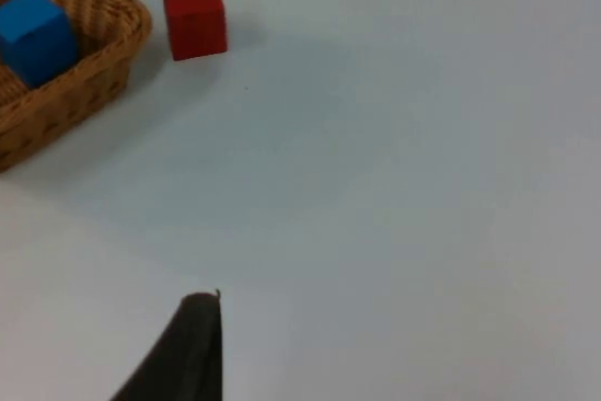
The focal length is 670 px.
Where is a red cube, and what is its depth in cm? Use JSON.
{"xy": [194, 14], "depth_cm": 55.3}
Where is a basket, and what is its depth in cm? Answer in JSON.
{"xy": [33, 134], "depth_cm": 50.2}
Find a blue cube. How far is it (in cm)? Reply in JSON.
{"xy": [31, 35], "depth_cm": 52.3}
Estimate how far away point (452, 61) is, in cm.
57.0
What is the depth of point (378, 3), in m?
0.63
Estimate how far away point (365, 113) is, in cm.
53.5
